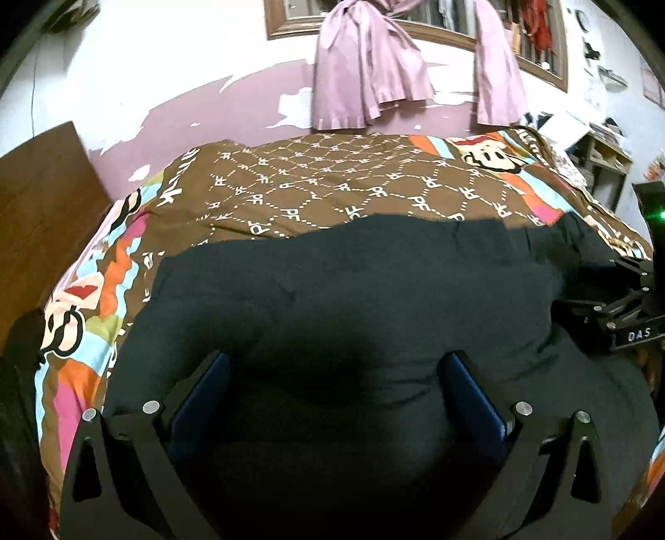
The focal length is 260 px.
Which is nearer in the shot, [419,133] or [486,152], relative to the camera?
[486,152]

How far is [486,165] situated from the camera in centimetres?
69.4

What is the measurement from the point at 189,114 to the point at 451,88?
1087 millimetres

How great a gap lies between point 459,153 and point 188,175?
0.846 metres

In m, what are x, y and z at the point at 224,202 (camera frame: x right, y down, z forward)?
(-0.228, -0.161, 0.475)

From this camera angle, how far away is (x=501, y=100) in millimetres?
760

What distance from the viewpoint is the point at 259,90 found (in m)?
0.710

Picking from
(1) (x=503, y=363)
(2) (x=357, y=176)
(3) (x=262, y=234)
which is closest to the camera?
(1) (x=503, y=363)

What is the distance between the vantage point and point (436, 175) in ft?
1.365

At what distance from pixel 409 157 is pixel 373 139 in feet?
1.015

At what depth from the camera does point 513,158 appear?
2.383 feet

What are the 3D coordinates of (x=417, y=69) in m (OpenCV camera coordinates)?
(0.316, -0.803, 0.680)

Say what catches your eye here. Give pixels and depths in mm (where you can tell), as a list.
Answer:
- bed cover [353,195]: 415 mm
- wooden headboard [38,208]
- shelf [603,162]
- large black garment [353,299]

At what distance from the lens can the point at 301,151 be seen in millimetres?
704

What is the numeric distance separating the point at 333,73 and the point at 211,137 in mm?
514

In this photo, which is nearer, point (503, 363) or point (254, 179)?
point (503, 363)

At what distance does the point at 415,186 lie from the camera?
0.404m

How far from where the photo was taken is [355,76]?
667mm
